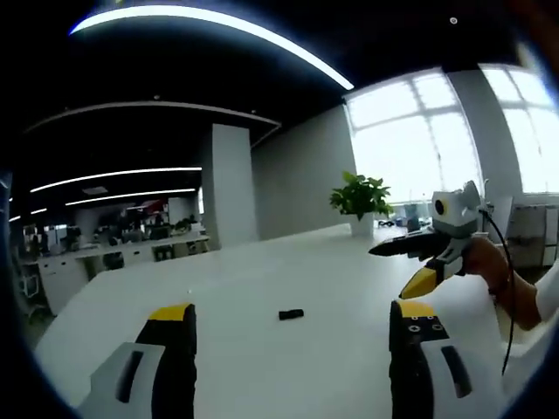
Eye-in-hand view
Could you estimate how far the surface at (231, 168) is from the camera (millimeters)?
2709mm

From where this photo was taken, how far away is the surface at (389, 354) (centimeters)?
14.0cm

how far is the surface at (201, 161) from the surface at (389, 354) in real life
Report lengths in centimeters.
336.9cm

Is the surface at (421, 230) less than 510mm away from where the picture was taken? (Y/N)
Y

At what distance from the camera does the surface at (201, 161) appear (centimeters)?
286.7cm

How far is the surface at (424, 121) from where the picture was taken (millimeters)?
1487mm

